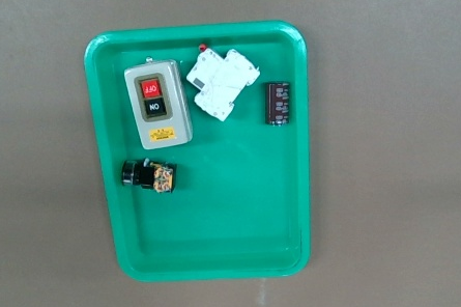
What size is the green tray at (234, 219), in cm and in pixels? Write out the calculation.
Physical size ~ 32.9 cm
Opposite edges: (194, 26), (205, 278)
Apparent size = sqrt((205 - 194)**2 + (278 - 26)**2) = 252 px
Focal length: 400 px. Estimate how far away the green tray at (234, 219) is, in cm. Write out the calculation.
Distance = focal length * physical size / apparent size = 400 * 32.9 / 252 = 52.2 cm
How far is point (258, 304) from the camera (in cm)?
60.2
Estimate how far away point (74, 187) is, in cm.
55.2
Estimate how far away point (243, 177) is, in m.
0.541
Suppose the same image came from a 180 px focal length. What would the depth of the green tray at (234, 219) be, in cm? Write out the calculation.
Distance = focal length * physical size / apparent size = 180 * 32.9 / 252 = 23.5 cm
